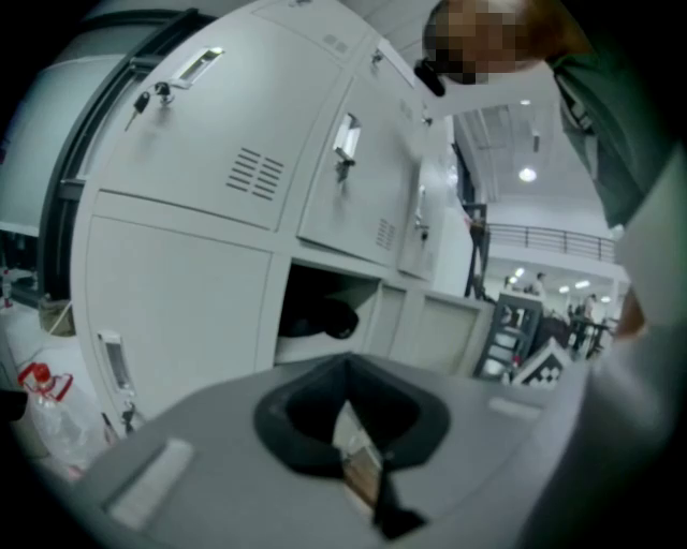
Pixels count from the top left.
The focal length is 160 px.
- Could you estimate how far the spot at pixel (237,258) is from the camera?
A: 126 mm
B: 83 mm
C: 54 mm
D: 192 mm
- D
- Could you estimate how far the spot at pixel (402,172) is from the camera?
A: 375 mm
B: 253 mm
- A
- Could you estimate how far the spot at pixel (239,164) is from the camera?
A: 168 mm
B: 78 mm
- A
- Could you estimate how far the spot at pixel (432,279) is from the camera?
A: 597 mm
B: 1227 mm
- A
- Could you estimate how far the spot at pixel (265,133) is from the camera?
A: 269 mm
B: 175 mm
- B
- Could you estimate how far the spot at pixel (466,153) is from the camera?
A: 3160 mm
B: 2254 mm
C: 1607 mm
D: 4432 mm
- A
